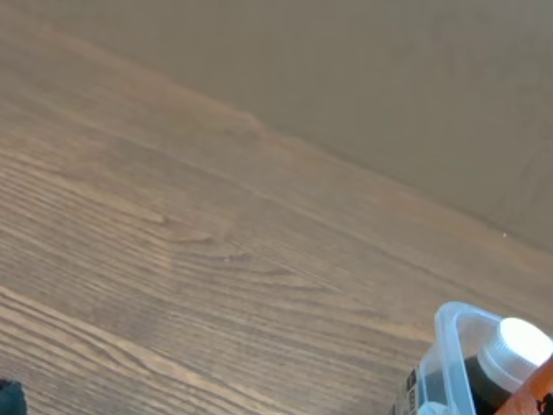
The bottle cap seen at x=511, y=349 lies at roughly 23.5 cm from the camera.
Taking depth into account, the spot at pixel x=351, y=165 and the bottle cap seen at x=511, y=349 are 39.1 cm apart.
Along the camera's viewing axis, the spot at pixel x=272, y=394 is 30.8 cm out.
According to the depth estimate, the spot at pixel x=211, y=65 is 59.5 cm from the camera.
